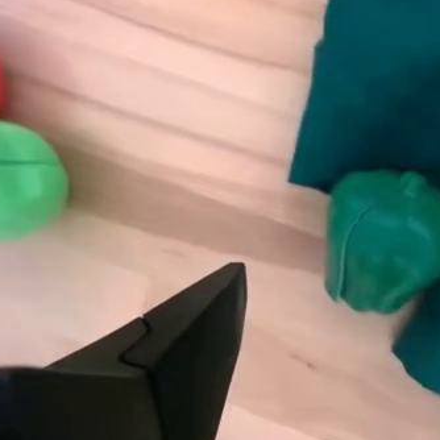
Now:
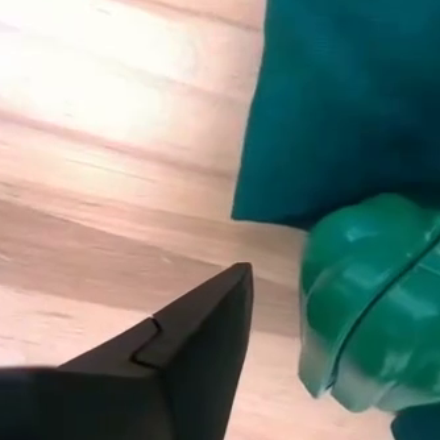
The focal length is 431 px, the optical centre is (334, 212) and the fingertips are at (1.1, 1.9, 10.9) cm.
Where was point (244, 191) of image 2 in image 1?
[295, 167]
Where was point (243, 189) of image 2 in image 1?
[295, 166]
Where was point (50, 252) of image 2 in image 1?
[174, 209]
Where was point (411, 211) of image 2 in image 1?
[392, 173]
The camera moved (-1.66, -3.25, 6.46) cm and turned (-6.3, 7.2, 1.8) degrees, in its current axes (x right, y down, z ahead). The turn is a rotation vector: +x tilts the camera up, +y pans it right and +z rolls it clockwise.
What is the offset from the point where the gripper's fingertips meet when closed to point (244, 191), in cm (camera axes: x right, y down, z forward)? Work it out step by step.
Same point in image 1: (295, 167)
Lens distortion: small
With the camera's turn undone = (295, 167) rotated by (6.3, -7.2, -1.8) degrees = (236, 119)
Shift in y = 119 - 191 = -72 px
Pixels from centre = 119 - 212 = -93 px
Depth = (focal length * move down - pixels from centre * move ahead) / shift = (431 * (-3.25) - (-93) * 6.46) / (-72) = (-1400.75 - (-600.78)) / (-72) = -799.97 / (-72) = 11.1 cm
Right of the camera = (x - centre x) * depth / focal length = (244 - 334) * 11.1 / 431 = -2.3 cm
Down from the camera = (y - centre y) * depth / focal length = (191 - 212) * 11.1 / 431 = -0.5 cm
Offset = (right, down, depth) - fingertips = (-2.3, -0.5, 11.1) - (1.1, 1.9, 10.9) = (-3.4, -2.4, 0.2) cm
Between the fingers? no
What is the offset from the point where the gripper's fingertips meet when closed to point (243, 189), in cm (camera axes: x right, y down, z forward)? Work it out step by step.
Same point in image 1: (295, 166)
Lens distortion: small
With the camera's turn undone = (295, 166) rotated by (6.3, -7.2, -1.8) degrees = (236, 118)
Shift in y = 118 - 189 = -71 px
Pixels from centre = 118 - 212 = -94 px
Depth = (focal length * move down - pixels from centre * move ahead) / shift = (431 * (-3.25) - (-94) * 6.46) / (-71) = (-1400.75 - (-607.24)) / (-71) = -793.51 / (-71) = 11.2 cm
Right of the camera = (x - centre x) * depth / focal length = (243 - 334) * 11.2 / 431 = -2.4 cm
Down from the camera = (y - centre y) * depth / focal length = (189 - 212) * 11.2 / 431 = -0.6 cm
Offset = (right, down, depth) - fingertips = (-2.4, -0.6, 11.2) - (1.1, 1.9, 10.9) = (-3.5, -2.5, 0.3) cm
Between the fingers? no
